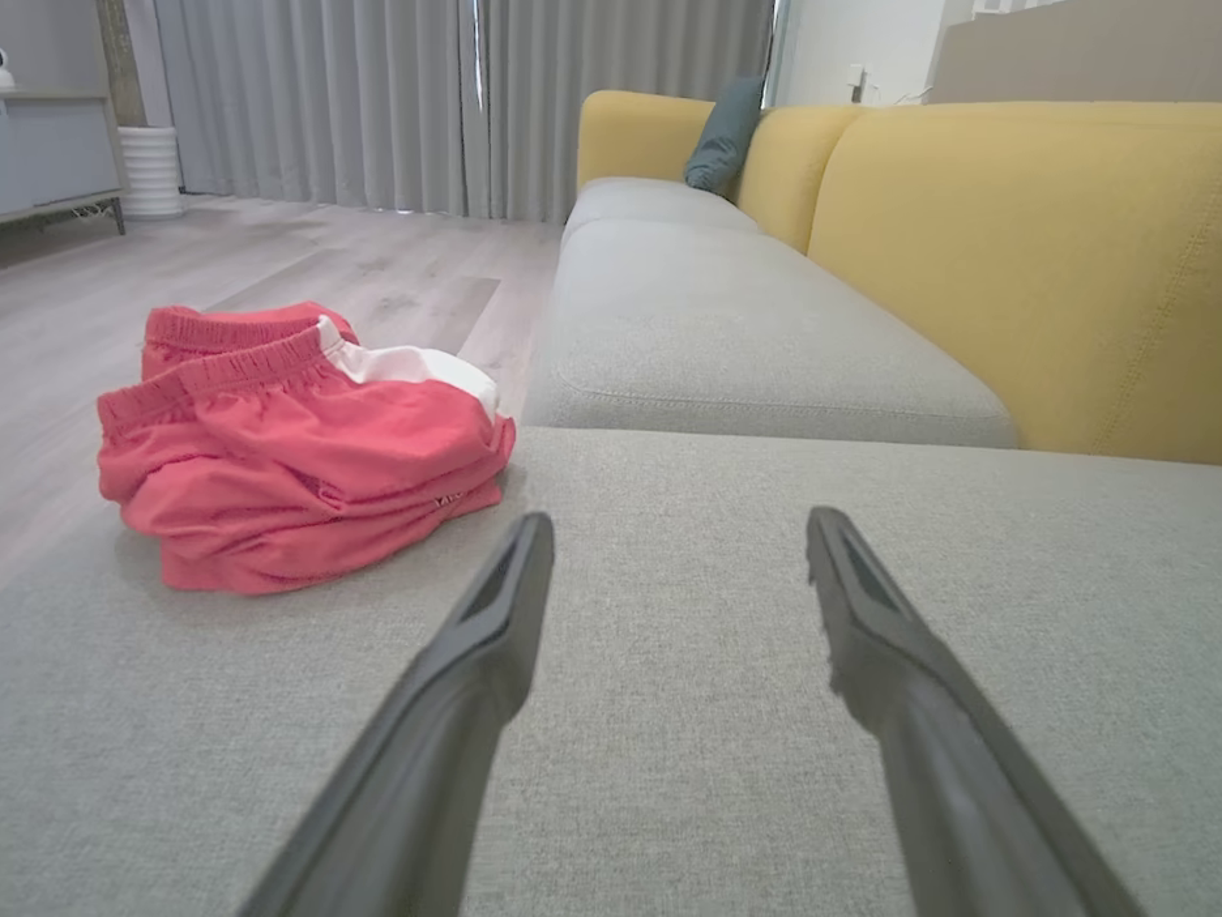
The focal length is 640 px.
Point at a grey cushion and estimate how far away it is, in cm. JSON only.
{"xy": [708, 337], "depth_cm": 75.0}
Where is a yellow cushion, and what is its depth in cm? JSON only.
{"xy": [1143, 252], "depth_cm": 63.0}
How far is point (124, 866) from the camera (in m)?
0.186
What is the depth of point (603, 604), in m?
0.300
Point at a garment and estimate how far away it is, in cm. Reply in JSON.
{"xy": [295, 451], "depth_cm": 28.2}
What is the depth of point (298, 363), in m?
0.319
